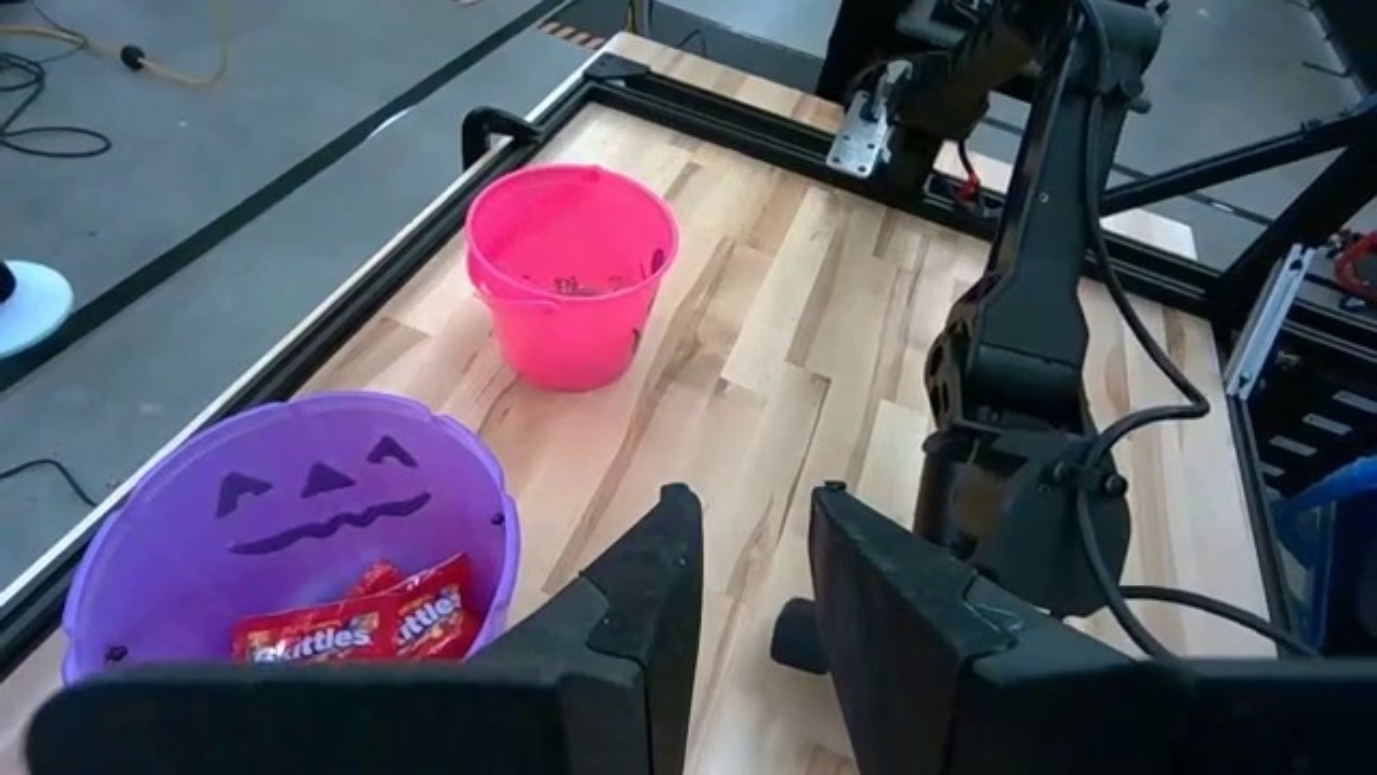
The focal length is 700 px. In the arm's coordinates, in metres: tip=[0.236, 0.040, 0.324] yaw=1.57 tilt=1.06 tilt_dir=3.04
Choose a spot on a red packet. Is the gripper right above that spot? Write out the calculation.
Red packet: at (336, 631)
Where the gripper would land: below the picture
Gap right in the picture ~ -0.155 m
Gap up in the picture ~ 0.089 m
Picture right, in the arm's axes = (cos(yaw), sin(yaw)) = (cos(1.57), sin(1.57)) = (0.001, 1.000)
Picture up, in the arm's axes = (-sin(yaw), cos(yaw)) = (-1.000, 0.001)
Move = gap right * picture right + gap up * picture up = -0.155 * (0.001, 1.000) + 0.089 * (-1.000, 0.001) = (-0.089, -0.155) m
Goal = tip + move = (0.236, 0.040) + (-0.089, -0.155) = (0.147, -0.115) m
Distance to move = sqrt((-0.089)**2 + (-0.155)**2) = 0.179 m
Lined up (within 0.02 m)? 0.179 >= 0.02, so no
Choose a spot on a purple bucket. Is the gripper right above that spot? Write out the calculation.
Purple bucket: at (336, 481)
Where the gripper would land: below the picture
Gap right in the picture ~ -0.167 m
Gap up in the picture ~ 0.156 m
Picture right, in the arm's axes = (cos(yaw), sin(yaw)) = (cos(1.57), sin(1.57)) = (0.001, 1.000)
Picture up, in the arm's axes = (-sin(yaw), cos(yaw)) = (-1.000, 0.001)
Move = gap right * picture right + gap up * picture up = -0.167 * (0.001, 1.000) + 0.156 * (-1.000, 0.001) = (-0.156, -0.167) m
Goal = tip + move = (0.236, 0.040) + (-0.156, -0.167) = (0.080, -0.127) m
Distance to move = sqrt((-0.156)**2 + (-0.167)**2) = 0.229 m
Lined up (within 0.02 m)? 0.229 >= 0.02, so no
